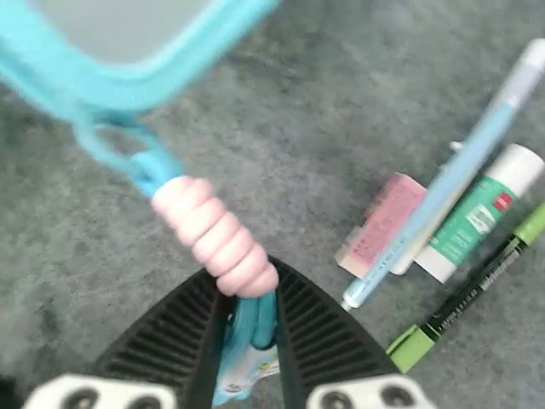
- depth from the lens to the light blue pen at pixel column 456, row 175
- 0.204 metres
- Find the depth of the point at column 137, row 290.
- 0.215 metres
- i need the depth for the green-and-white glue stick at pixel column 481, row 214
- 0.203 metres
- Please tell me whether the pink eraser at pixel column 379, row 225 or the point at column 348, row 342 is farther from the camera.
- The pink eraser at pixel column 379, row 225
